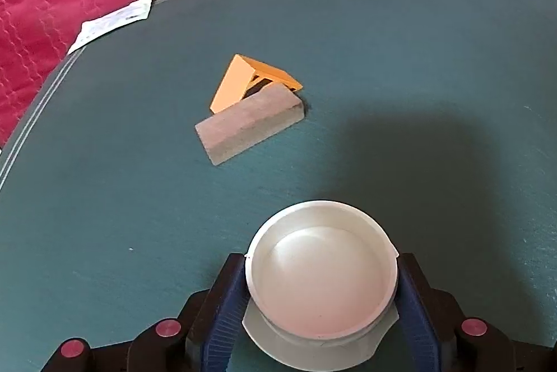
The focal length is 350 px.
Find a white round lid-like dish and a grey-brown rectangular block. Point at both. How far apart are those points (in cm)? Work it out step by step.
White round lid-like dish: pixel (320, 273), depth ≈ 11.1 cm
Grey-brown rectangular block: pixel (250, 124), depth ≈ 18.3 cm
Offset in the image plane ≈ 7.0 cm
Depth offset = 18.3 − 11.1 = 7.2 cm
Straight-line distance = √(offset in the image plane² + depth offset²) = √(7.0² + 7.2²) = 10.0 cm
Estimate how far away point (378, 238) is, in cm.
11.4
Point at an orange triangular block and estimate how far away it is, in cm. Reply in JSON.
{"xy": [250, 79], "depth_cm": 19.6}
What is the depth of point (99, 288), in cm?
14.0
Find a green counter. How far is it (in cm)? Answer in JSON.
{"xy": [462, 113], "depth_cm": 18.8}
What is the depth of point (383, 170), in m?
0.167
